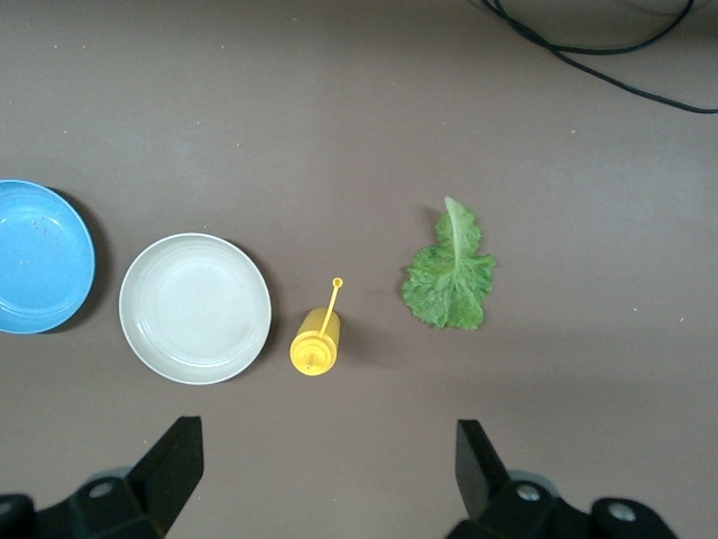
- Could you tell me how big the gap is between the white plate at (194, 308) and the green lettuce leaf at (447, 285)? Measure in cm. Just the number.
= 17.2
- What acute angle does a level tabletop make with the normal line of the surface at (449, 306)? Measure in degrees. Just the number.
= 83
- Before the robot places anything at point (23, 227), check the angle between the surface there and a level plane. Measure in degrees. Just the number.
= 1
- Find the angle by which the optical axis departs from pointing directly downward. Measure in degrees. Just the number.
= 6
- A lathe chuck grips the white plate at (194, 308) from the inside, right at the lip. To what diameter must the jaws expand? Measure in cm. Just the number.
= 18.5
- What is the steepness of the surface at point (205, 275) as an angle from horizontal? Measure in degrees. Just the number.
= 2
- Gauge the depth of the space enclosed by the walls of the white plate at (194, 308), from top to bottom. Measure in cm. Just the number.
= 2.1
